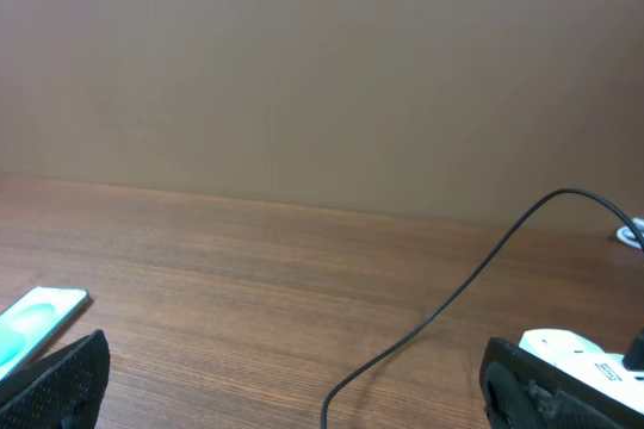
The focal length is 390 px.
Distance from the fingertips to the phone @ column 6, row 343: 36.7 cm.
